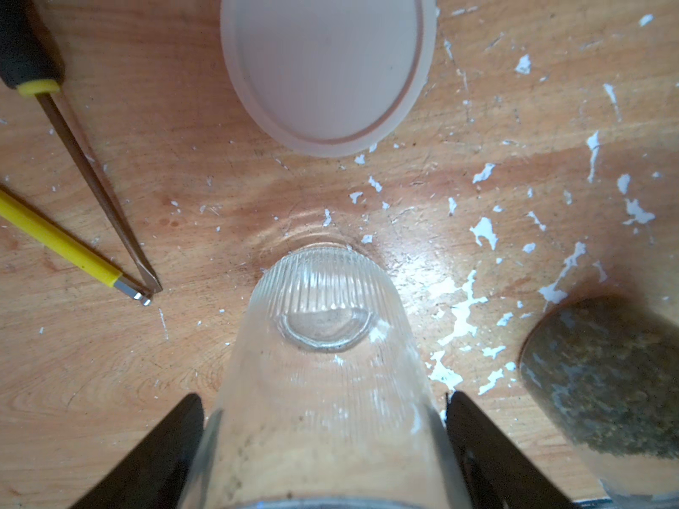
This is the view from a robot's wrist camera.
fingertips → the black-handled screwdriver (millimetres) ... 167
the loose cream lid in-plane end effector correction (millimetres; count left and down as positive) ... (-1, -95)
fingers to the loose cream lid forward along the gripper's pointing direction (millimetres) ... 68
